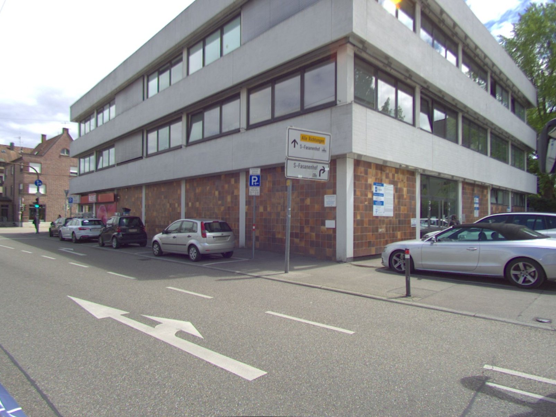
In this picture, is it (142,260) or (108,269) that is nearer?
(108,269)

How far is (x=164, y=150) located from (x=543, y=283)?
18.8 metres

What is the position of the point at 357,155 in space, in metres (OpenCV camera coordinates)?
(2.71, -1.76, 11.94)

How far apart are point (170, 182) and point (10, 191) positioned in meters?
47.5

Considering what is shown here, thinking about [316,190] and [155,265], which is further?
[316,190]

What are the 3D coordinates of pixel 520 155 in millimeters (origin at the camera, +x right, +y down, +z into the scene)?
(24096, -5100, 35694)

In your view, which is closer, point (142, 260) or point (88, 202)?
point (142, 260)

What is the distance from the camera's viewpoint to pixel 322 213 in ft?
40.0

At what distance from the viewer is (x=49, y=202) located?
49.3 metres

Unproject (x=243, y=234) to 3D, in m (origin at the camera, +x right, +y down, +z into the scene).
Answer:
(-1.54, 1.13, 15.26)

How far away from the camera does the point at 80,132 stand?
111 feet

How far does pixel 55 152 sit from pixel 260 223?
48870 mm

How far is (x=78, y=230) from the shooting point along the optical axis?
1926cm

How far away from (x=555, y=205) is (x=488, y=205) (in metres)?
15.3

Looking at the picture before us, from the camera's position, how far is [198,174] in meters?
16.8

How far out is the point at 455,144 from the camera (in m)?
16.8

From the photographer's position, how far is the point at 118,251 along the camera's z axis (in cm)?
1601

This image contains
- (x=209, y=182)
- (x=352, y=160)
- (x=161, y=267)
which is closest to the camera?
(x=161, y=267)

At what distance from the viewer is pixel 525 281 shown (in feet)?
24.9

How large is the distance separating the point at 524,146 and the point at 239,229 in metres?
26.4

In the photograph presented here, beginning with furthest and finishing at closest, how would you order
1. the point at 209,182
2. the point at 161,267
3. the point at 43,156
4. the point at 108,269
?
1. the point at 43,156
2. the point at 209,182
3. the point at 161,267
4. the point at 108,269

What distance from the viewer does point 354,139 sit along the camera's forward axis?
1075 centimetres

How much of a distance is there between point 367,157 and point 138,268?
333 inches
